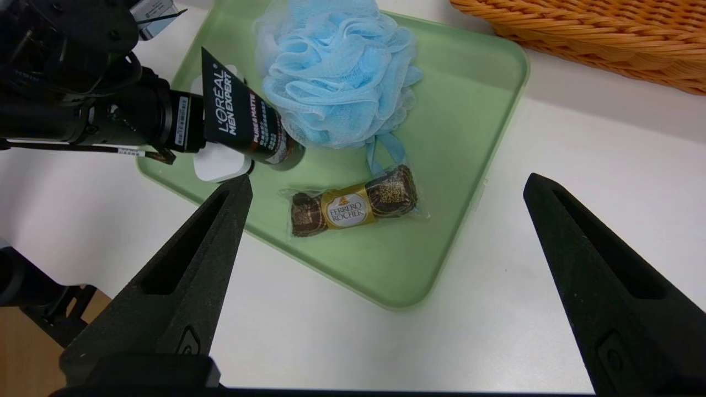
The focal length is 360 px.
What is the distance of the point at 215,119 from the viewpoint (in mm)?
261

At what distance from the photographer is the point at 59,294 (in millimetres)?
563

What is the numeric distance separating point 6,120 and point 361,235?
0.27 m

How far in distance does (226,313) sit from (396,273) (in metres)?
0.18

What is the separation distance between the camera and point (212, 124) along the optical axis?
259 mm

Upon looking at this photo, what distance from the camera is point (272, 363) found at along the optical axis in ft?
1.10

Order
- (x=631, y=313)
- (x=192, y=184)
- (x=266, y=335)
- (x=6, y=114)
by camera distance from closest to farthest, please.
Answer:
(x=631, y=313), (x=6, y=114), (x=266, y=335), (x=192, y=184)

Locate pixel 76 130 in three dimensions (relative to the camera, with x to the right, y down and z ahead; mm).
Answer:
(-203, -51, 258)

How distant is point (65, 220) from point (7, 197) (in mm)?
127

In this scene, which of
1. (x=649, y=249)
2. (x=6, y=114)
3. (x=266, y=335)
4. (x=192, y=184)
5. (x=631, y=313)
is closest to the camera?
(x=631, y=313)

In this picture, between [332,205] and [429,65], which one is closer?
[332,205]

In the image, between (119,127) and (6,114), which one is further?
(119,127)

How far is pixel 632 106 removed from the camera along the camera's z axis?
0.30 metres

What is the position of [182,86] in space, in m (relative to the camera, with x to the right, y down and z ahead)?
(-0.218, -0.144, 0.446)

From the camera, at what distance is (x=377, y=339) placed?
1.032 ft

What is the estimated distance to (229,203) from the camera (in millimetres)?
101

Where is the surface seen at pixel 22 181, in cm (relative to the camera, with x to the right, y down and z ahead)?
(-46.9, -2.8, 49.9)

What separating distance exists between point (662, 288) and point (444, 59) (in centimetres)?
32.5

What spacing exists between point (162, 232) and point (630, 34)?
46.0cm

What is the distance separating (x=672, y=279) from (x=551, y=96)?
0.569ft

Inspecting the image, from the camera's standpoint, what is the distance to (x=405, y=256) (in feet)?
1.05

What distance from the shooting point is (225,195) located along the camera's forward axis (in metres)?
0.10
